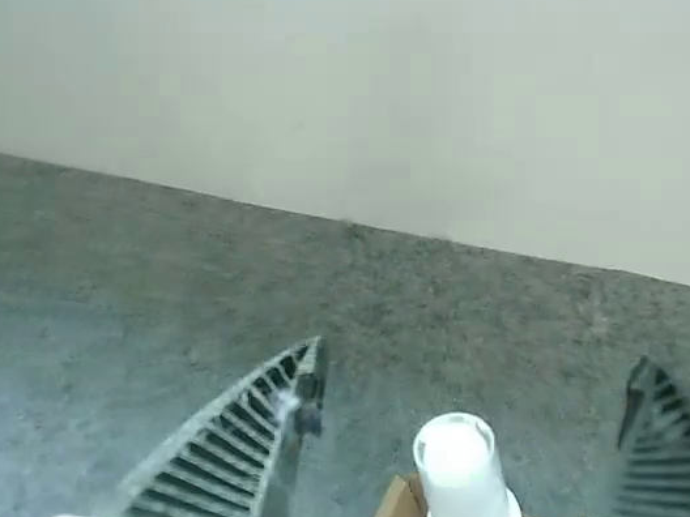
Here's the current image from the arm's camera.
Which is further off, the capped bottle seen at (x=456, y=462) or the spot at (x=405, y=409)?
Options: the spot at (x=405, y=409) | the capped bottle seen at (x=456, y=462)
the spot at (x=405, y=409)

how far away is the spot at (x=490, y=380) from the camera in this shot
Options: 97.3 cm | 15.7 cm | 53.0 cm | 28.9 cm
28.9 cm

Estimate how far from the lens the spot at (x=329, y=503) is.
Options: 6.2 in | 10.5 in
10.5 in

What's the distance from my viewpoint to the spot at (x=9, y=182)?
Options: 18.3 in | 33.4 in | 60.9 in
18.3 in

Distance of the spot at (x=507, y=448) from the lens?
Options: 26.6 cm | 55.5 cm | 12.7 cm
26.6 cm

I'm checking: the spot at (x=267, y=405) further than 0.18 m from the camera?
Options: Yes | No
No

